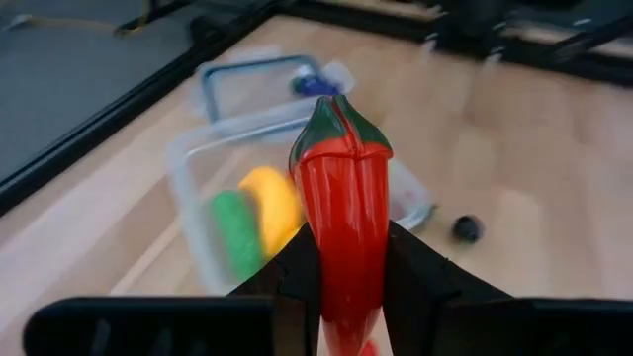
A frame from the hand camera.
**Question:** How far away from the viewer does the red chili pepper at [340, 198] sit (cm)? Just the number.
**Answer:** 8.3

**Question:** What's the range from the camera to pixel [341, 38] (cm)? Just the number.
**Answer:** 57.3

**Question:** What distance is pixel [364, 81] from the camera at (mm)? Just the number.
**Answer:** 476

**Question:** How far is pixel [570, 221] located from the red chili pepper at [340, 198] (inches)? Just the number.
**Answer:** 13.4

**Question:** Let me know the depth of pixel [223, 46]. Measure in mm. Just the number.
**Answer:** 513

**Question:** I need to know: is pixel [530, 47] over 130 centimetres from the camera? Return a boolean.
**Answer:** False

